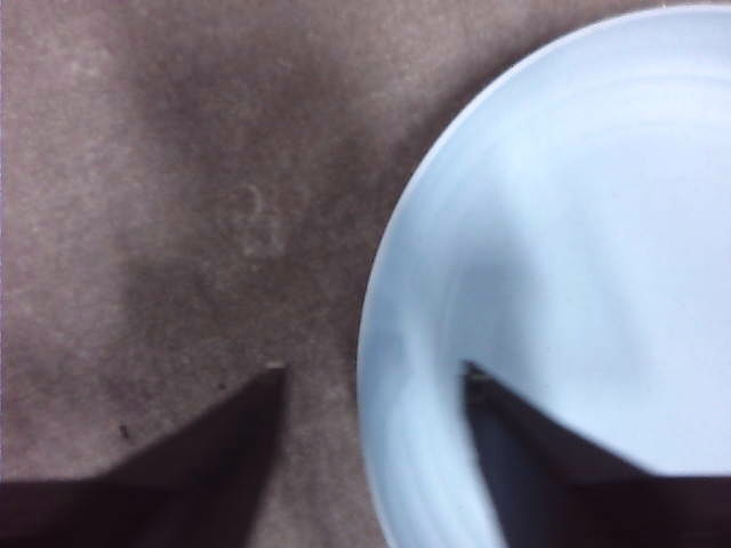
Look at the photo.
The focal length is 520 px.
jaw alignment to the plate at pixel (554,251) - right: 56 millimetres / up: 22 millimetres
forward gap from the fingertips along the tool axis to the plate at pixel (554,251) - 40 millimetres
